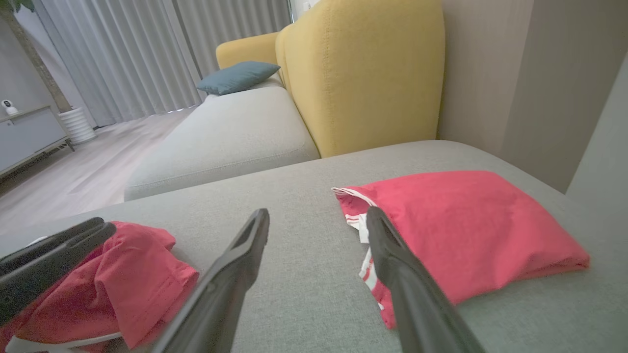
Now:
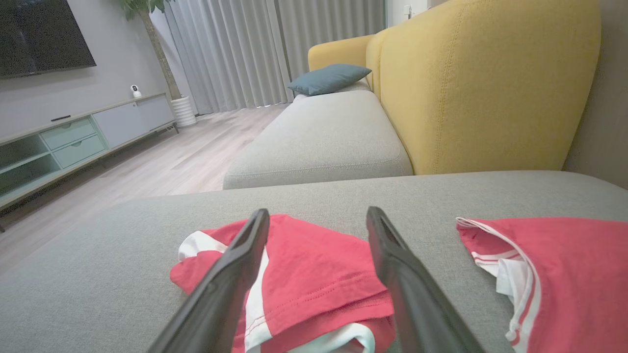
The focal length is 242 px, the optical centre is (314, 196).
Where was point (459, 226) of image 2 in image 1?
[337, 196]
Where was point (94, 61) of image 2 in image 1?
out of view
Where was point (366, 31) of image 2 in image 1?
[273, 28]
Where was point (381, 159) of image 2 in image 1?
[288, 149]
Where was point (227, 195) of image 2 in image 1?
[123, 207]
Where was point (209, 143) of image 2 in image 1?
[113, 158]
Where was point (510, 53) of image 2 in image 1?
[375, 42]
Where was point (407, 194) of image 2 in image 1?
[302, 177]
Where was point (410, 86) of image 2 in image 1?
[305, 78]
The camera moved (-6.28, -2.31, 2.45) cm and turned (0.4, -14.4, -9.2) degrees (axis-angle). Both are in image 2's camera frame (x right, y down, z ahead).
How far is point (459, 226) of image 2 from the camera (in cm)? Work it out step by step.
In image 1: (337, 196)
Lens distortion: small
Without the rotation = (337, 196) rotated by (-0.4, 14.4, 9.2) degrees = (401, 207)
Parallax in x = 401 - 459 = -58 px
Pixels from centre = 401 - 314 = 87 px
Depth = (focal length * move right - pixels from centre * move ahead) / parallax = (242 * (-6.28) - 87 * 2.45) / (-58) = (-1519.76 - 213.15) / (-58) = -1732.91 / (-58) = 29.9 cm
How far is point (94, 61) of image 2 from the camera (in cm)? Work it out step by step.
In image 1: out of view, so can't triangulate
Estimated depth ≈ 228.3 cm
